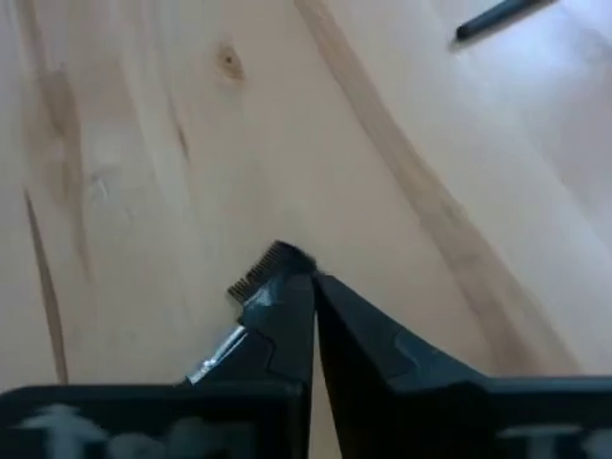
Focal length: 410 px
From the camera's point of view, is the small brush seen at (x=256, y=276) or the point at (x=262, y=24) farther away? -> the point at (x=262, y=24)
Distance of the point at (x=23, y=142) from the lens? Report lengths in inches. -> approx. 5.6 in
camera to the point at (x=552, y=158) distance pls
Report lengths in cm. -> approx. 15.3 cm
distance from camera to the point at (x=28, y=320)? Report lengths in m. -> approx. 0.119 m
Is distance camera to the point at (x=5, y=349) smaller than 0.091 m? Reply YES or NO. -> NO
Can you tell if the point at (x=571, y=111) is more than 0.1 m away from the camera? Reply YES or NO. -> YES
